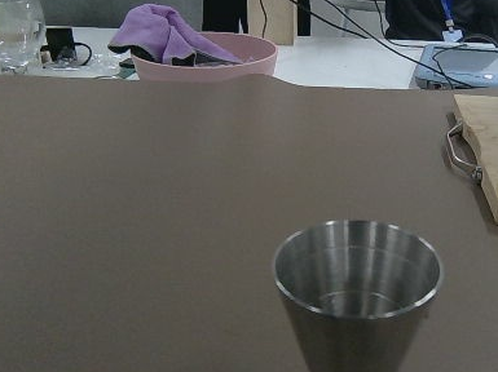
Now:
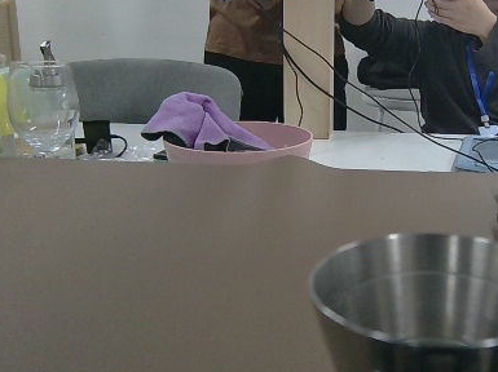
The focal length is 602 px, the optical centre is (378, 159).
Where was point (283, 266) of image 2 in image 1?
[255, 184]
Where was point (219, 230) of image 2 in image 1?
[194, 149]
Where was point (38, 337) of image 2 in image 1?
[45, 251]
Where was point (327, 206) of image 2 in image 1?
[293, 124]
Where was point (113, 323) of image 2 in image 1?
[109, 237]
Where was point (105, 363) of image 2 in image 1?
[107, 272]
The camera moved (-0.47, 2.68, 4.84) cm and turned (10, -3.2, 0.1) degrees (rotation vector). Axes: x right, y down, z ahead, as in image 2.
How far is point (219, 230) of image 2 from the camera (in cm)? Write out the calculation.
Match in image 1: (194, 149)
Lens distortion: small
With the camera's turn undone = (194, 149) rotated by (-10, 3.2, -0.1) degrees = (228, 255)
Parallax in y = 255 - 230 = 25 px
Pixels from centre = 255 - 159 = 96 px
Depth = (focal length · move down - pixels from centre · move ahead) / parallax = (602 · 2.68 - 96 · 4.84) / 25 = (1613.36 - 464.64) / 25 = 1148.72 / 25 = 45.9 cm
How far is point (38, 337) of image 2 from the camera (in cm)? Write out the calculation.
Match in image 1: (45, 251)
Lens distortion: small
With the camera's turn undone = (45, 251) rotated by (-10, 3.2, -0.1) degrees = (75, 359)
Parallax in x = 75 - 38 = 37 px
Pixels from centre = 75 - 378 = -303 px
Depth = (focal length · move right - pixels from centre · move ahead) / parallax = (602 · (-0.47) - (-303) · 4.84) / 37 = (-282.94 - (-1466.52)) / 37 = 1183.58 / 37 = 32.0 cm
